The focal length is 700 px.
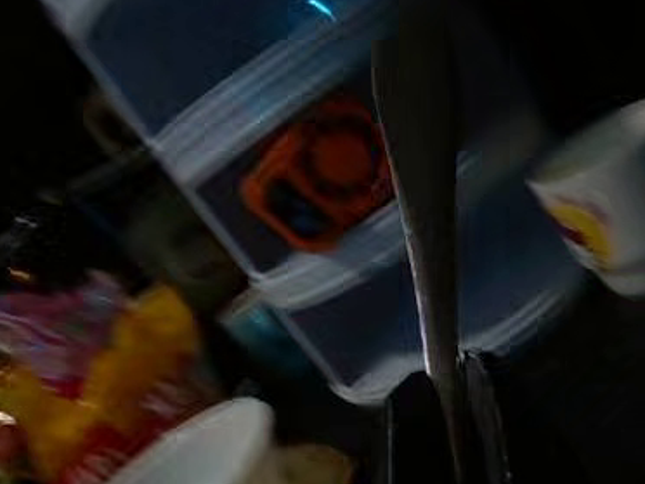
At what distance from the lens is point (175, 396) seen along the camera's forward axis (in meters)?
0.60

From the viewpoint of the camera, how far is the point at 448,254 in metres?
0.11

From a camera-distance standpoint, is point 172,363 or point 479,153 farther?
point 172,363

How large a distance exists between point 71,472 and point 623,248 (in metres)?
0.46

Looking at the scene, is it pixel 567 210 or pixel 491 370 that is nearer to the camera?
pixel 491 370

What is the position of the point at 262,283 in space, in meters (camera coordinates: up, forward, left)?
(-0.026, 0.458, 0.037)

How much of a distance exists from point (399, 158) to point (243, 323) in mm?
593

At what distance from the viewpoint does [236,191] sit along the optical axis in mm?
425

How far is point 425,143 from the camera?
11.8 cm

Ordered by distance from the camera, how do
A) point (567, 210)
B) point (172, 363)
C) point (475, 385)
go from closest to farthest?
1. point (475, 385)
2. point (567, 210)
3. point (172, 363)

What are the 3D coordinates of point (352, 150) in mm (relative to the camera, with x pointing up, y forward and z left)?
(52, 398, -18)

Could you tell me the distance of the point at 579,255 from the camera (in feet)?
1.36

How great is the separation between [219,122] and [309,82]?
0.06 meters

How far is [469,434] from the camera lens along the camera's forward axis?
0.277ft

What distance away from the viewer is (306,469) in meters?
0.38

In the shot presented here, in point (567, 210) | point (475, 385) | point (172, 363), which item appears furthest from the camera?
point (172, 363)

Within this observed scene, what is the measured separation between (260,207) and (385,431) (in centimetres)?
34.2

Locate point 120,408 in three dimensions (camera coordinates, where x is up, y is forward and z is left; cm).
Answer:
(-13.3, 57.2, 15.9)

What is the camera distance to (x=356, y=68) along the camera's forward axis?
386 millimetres

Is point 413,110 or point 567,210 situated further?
point 567,210

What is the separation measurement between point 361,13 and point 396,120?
0.28m

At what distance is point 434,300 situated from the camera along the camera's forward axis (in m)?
0.11

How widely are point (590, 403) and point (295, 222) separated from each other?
0.20 meters
